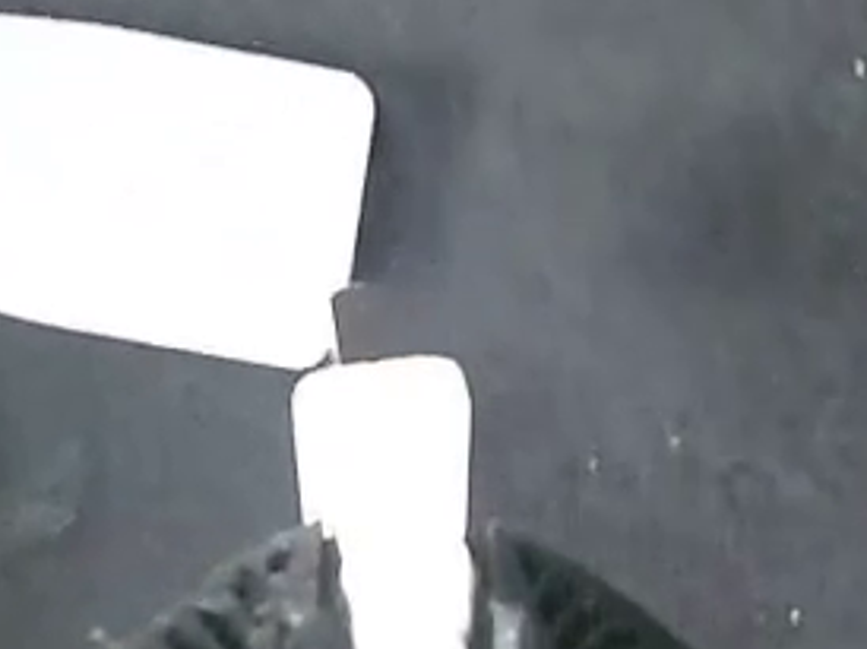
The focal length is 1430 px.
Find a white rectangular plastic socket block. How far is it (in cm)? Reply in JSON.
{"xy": [96, 178], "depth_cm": 14.9}
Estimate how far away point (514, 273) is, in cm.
17.4
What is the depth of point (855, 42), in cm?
15.7
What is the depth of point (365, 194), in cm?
16.9
